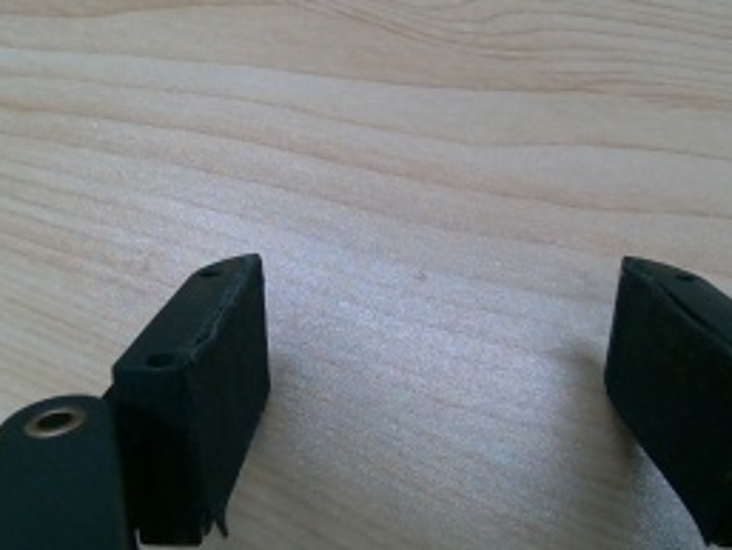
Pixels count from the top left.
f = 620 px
Operator: Compare the depth of the point at [126, 24] and the point at [1, 414]; which is closer to the camera?
Robot: the point at [1, 414]
Operator: If I'm looking through this camera, how far away is the point at [551, 494]?
Robot: 0.096 metres
Operator: Who is nearer to the camera, the point at [306, 55] or the point at [482, 257]?
Robot: the point at [482, 257]
Operator: Work out how far the point at [585, 531] is from the camera's viewpoint.
Robot: 0.093 metres
Operator: What is the distance between the point at [551, 494] and the point at [482, 257], measured point to point?
Robot: 0.044 metres
